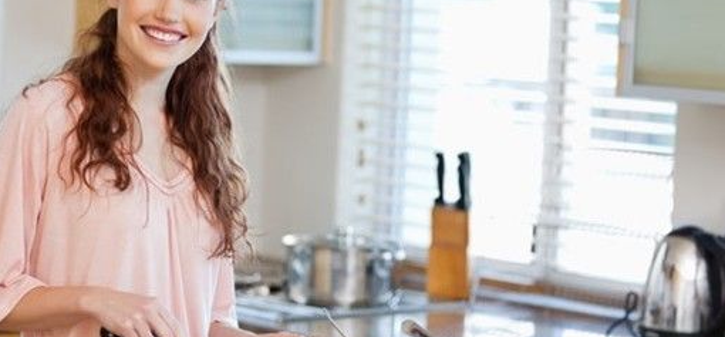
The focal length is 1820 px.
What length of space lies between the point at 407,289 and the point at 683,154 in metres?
0.89

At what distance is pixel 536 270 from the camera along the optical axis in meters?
4.12

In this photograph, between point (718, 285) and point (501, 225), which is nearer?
point (718, 285)

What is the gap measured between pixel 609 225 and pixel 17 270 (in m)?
1.93

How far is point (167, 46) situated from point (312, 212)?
2216 mm

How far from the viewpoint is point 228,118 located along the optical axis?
2.60 m

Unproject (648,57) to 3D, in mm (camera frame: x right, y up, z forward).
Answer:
(549, 212, 3468)

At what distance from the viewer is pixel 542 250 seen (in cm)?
411

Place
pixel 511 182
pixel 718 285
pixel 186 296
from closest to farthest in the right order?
pixel 186 296, pixel 718 285, pixel 511 182

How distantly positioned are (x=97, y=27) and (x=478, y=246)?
193 cm

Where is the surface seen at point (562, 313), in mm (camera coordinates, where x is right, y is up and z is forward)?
(442, -321, 4009)

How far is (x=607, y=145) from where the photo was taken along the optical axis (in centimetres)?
399

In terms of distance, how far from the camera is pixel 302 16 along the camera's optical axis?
4.40 meters

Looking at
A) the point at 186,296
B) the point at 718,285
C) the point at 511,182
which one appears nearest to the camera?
the point at 186,296

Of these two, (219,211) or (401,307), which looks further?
(401,307)

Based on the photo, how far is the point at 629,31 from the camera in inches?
137

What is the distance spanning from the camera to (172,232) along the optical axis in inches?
95.7

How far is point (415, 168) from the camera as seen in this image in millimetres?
4420

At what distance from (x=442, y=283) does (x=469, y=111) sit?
0.44 m

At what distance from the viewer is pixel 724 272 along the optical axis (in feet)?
11.6

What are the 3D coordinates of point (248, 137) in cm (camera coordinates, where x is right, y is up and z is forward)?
(-29, 8, 467)

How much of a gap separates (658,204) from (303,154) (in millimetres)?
1059

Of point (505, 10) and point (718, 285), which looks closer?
point (718, 285)
